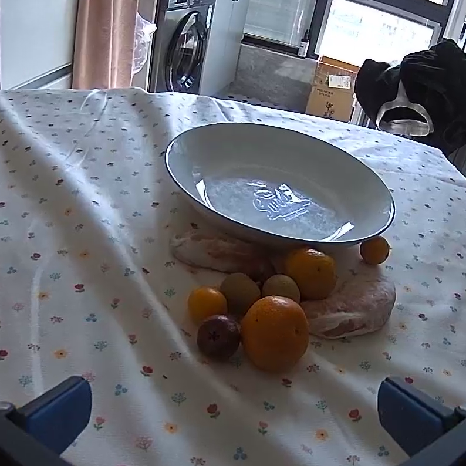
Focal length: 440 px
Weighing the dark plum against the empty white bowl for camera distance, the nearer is the dark plum.
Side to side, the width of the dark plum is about 2.5 centimeters.
